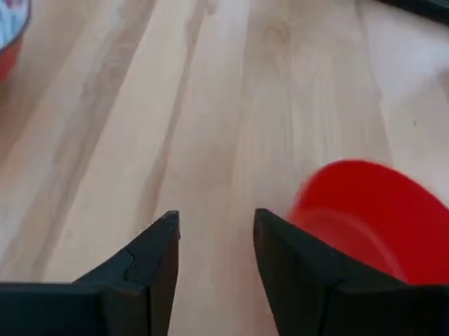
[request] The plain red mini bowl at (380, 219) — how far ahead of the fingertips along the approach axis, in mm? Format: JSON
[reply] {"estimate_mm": 75}
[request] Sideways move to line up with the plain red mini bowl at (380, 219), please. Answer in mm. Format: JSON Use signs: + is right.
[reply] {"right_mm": 115}
